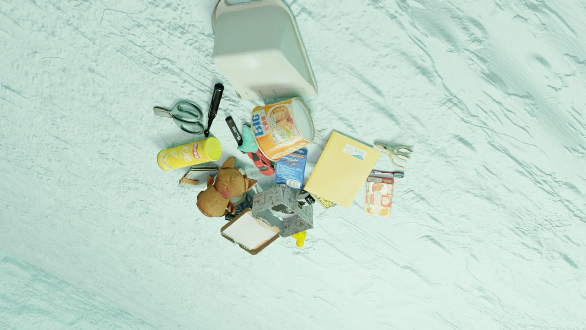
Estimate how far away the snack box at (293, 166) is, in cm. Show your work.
Edges: (298, 149), (298, 189)
Actual size across the line of sight: about 12.0 cm
Size in the image = 189 - 149 = 40 px
Focal length: about 420 px
Depth = focal length * actual size / size in the image = 420 * 12.0 / 40 = 126.0 cm
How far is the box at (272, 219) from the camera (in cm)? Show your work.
Edges: (221, 229), (312, 228)
Actual size across the line of sight: about 29.4 cm
Size in the image = sqrt((312 - 221)^2 + (229 - 228)^2) = 91 px
Depth = focal length * actual size / size in the image = 420 * 29.4 / 91 = 135.7 cm
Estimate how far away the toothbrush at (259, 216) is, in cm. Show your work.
Edges: (258, 193), (275, 236)
Actual size across the line of sight: about 15.6 cm
Size in the image = sqrt((275 - 258)^2 + (236 - 193)^2) = 46 px
Depth = focal length * actual size / size in the image = 420 * 15.6 / 46 = 142.4 cm
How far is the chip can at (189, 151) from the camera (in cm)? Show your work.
Edges: (157, 162), (221, 146)
Actual size across the line of sight: about 20.3 cm
Size in the image = sqrt((221 - 157)^2 + (162 - 146)^2) = 66 px
Depth = focal length * actual size / size in the image = 420 * 20.3 / 66 = 129.2 cm
